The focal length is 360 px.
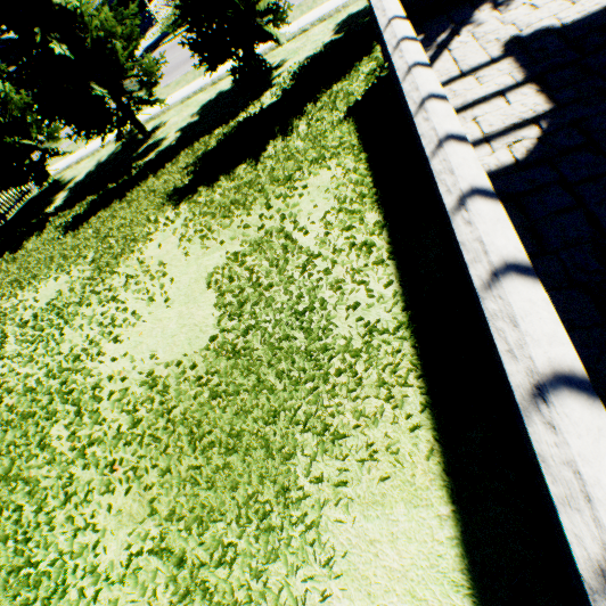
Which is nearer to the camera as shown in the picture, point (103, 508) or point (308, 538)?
point (308, 538)

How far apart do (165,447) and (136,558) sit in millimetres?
1019

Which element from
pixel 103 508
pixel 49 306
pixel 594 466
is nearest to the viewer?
pixel 594 466

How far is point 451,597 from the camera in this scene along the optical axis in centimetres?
222

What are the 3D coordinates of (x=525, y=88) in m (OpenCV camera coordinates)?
(2.71, -2.59, 4.58)

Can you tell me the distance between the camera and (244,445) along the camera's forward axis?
3.44m

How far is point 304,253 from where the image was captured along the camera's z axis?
4.83 meters

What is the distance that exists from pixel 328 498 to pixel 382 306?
1916mm

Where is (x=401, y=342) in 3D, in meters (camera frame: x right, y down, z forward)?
(0.93, 0.38, 3.43)

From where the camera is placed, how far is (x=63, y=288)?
8.06 meters

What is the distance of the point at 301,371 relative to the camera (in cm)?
372

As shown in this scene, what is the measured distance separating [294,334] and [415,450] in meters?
1.84

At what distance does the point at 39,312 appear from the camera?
25.0 feet

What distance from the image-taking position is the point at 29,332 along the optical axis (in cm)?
734

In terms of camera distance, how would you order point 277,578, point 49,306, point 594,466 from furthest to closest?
1. point 49,306
2. point 277,578
3. point 594,466

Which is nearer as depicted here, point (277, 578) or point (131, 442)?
point (277, 578)

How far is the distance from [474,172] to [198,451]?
11.9 feet

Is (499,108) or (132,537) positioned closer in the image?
(132,537)

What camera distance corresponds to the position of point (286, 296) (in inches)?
181

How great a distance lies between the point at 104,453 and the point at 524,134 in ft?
20.0

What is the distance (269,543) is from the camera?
2855mm

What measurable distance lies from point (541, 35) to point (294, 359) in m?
5.40

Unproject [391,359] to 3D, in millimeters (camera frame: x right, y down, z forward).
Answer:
(831, 541, 3407)
